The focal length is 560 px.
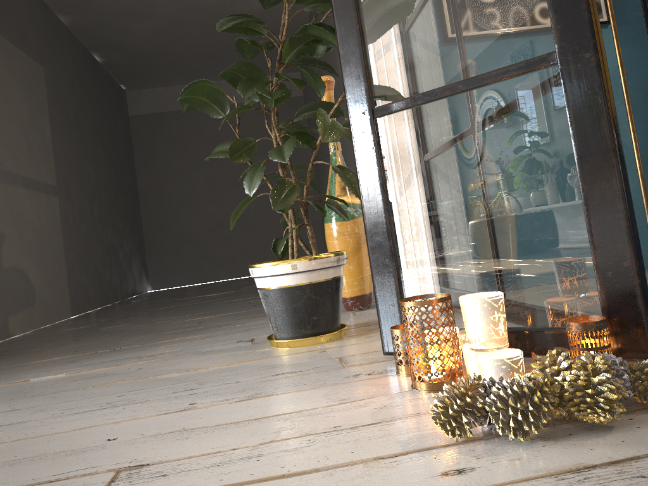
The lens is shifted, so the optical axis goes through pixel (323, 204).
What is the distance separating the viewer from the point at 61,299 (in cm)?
477

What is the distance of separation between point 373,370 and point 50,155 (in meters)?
4.47

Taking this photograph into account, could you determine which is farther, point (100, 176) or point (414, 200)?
point (100, 176)

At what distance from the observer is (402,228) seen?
1.47 m

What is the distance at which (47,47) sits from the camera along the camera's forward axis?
5276mm

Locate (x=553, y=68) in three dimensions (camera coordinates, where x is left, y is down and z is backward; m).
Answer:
(-0.50, -0.30, -1.22)

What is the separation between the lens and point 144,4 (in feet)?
18.7

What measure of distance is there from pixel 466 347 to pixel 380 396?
0.69 feet

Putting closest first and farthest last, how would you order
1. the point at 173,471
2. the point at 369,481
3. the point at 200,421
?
the point at 369,481
the point at 173,471
the point at 200,421

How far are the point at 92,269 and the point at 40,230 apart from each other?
4.16 feet

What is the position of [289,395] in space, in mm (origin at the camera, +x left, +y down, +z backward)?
(79, 437, -1279)

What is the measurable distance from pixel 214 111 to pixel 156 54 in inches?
219

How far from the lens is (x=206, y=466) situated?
3.01ft

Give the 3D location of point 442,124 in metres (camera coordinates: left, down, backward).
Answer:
(-0.29, -0.20, -1.39)

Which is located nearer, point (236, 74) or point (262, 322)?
point (236, 74)

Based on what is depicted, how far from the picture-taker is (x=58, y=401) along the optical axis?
5.18 feet

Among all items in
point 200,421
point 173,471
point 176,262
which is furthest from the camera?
point 176,262

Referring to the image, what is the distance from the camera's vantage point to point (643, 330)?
1.12 meters

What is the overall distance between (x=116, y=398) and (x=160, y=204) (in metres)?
7.05

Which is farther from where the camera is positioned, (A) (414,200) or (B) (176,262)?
(B) (176,262)

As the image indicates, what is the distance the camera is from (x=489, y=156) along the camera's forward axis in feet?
4.31

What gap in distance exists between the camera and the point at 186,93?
1.93m

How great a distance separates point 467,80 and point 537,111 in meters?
0.18
